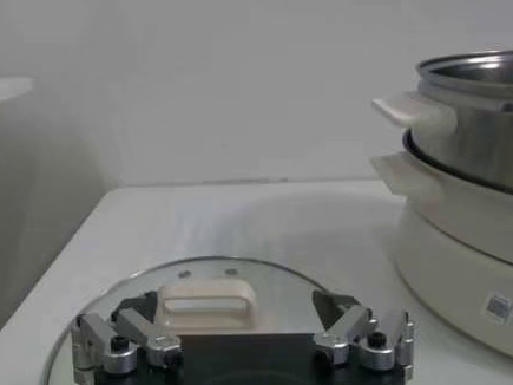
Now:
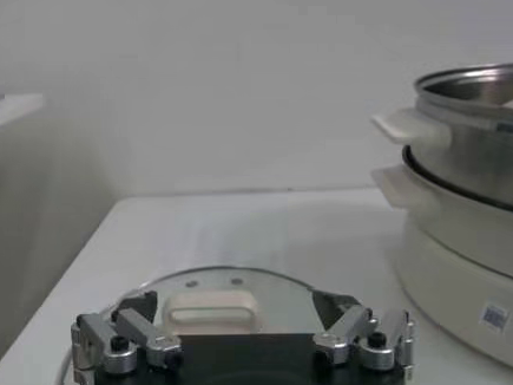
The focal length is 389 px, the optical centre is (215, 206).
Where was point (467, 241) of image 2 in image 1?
[471, 228]
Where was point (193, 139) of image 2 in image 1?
[187, 128]
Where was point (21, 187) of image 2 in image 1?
[9, 176]
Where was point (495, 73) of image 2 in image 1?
[499, 60]
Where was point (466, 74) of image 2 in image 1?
[469, 61]
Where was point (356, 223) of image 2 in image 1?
[353, 214]
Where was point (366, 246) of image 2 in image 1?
[363, 236]
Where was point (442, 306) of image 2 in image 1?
[443, 296]
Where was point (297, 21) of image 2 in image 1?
[294, 6]
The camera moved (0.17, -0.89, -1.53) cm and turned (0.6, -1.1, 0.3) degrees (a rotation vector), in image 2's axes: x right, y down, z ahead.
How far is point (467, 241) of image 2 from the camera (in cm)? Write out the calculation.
In image 1: (471, 228)
Lens distortion: small
Corrected for the turn = (471, 228) rotated by (-0.6, 1.1, -0.3) degrees = (482, 231)
Parallax in x = 482 − 467 = 15 px
Pixels from centre = 482 − 215 = 267 px
Depth = (focal length × move right − pixels from centre × move ahead) / parallax = (389 × 0.17 − 267 × (-1.53)) / 15 = (66.13 − (-408.51)) / 15 = 474.64 / 15 = 31.6 cm
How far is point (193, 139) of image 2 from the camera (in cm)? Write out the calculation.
In image 1: (187, 128)
Lens distortion: small
Corrected for the turn = (187, 128) rotated by (-0.6, 1.1, -0.3) degrees = (194, 132)
Parallax in y = 132 − 139 = -7 px, too small to triangulate
Depth ≈ 68.1 cm
